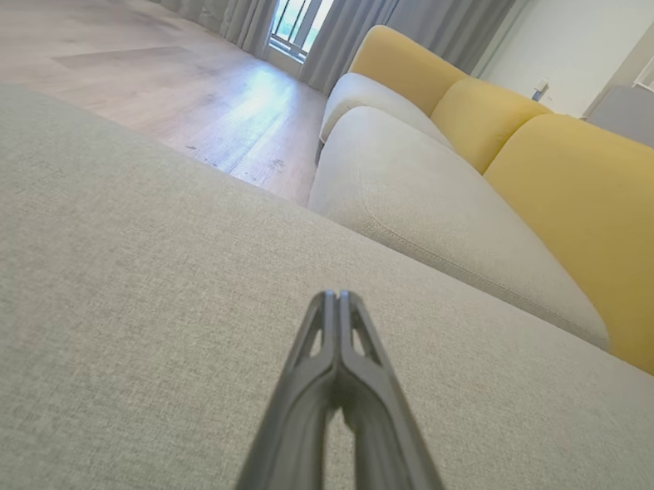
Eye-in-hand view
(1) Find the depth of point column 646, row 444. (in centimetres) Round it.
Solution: Looks like 32 centimetres.
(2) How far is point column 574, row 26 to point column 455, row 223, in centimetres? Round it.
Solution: About 213 centimetres.
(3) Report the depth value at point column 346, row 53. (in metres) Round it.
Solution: Point column 346, row 53 sits about 3.43 metres away.
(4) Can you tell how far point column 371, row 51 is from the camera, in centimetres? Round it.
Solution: It's roughly 265 centimetres from the lens.
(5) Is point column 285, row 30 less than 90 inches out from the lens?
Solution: Nope.
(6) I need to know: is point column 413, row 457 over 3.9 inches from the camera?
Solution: Nope.
